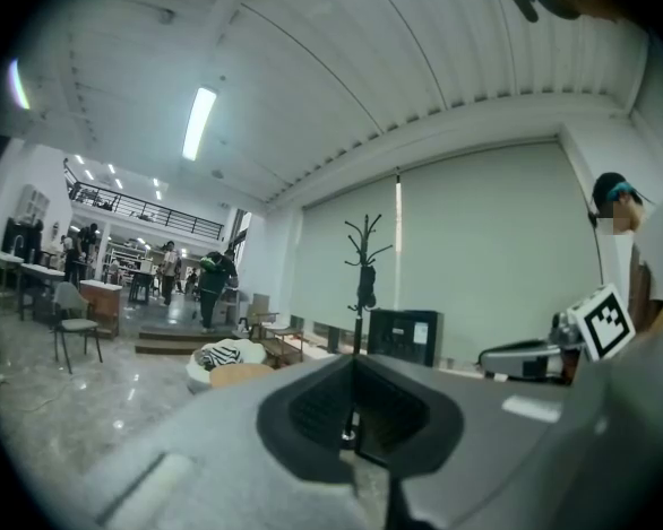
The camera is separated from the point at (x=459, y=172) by 1.17 m.
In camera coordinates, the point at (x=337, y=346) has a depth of 1.93 m.
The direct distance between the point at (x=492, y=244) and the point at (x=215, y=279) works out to 3.56 m.
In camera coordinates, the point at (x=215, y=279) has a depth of 2.60 m.
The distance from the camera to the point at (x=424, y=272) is 1.28 m.
